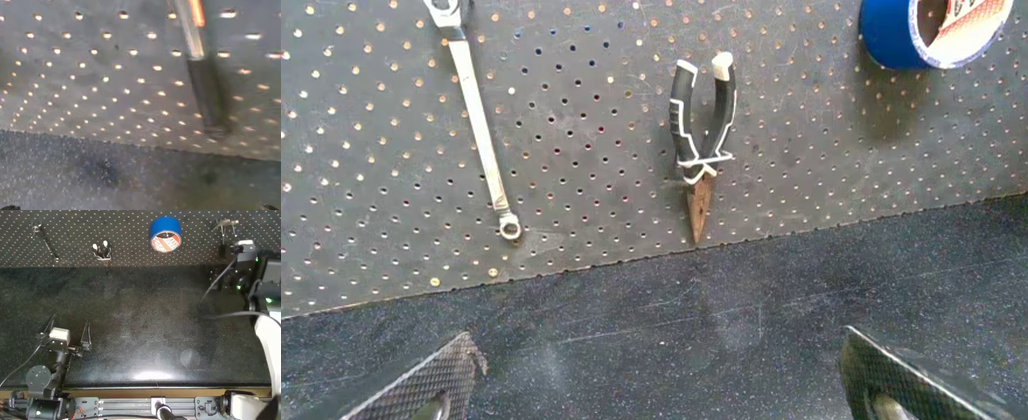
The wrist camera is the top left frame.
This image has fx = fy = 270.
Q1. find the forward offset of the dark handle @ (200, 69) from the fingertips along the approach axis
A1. 81 millimetres

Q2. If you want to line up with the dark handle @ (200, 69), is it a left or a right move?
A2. Right

